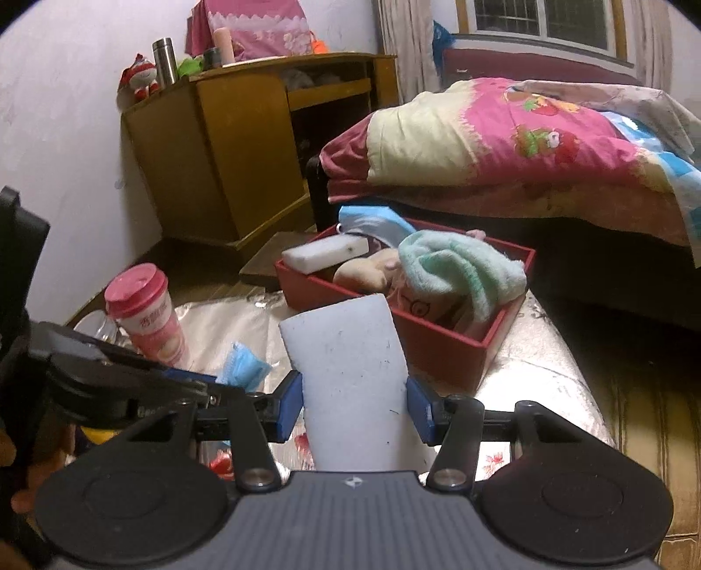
Q1. Is the point at [508, 330] farther from the camera than the wooden cabinet at [246, 145], or is it the other way around?
A1. The wooden cabinet at [246, 145].

Q2. the point at [200, 363] further from lens than the point at [164, 241]
A2. No.

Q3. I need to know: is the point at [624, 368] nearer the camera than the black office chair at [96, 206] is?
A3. I can't spot any black office chair.

